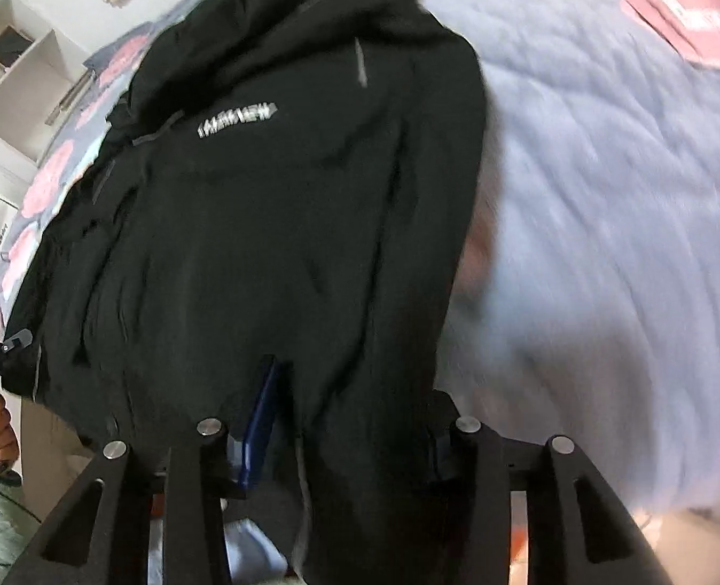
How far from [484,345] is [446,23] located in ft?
0.870

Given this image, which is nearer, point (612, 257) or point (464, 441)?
point (464, 441)

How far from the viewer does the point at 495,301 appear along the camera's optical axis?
13.3cm

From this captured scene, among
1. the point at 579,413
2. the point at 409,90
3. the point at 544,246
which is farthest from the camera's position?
the point at 409,90

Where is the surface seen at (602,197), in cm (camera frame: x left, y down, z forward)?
(-12.3, -4.6, 12.7)

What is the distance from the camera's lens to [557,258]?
0.420 feet

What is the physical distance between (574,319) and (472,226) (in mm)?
64

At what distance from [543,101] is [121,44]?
143.0 cm

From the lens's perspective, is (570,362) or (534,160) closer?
(570,362)

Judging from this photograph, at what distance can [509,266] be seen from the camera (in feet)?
0.443

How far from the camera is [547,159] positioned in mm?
143

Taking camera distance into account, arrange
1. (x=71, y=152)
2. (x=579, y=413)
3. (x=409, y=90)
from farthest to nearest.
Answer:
(x=71, y=152) → (x=409, y=90) → (x=579, y=413)

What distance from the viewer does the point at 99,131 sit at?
18.53 inches

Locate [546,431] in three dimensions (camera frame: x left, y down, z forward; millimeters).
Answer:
(-76, 56, 109)

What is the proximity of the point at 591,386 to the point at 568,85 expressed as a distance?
0.621ft

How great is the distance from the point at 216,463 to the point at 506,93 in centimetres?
23.0

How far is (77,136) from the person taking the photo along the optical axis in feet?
1.935

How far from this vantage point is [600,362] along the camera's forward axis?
0.109 metres

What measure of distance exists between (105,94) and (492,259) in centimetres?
112.7

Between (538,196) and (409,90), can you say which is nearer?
(538,196)

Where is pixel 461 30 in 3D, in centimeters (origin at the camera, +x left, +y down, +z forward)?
(-9.0, -21.4, 19.8)

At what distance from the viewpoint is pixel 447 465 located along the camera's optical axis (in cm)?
6.9

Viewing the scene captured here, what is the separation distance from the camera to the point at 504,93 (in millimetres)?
165
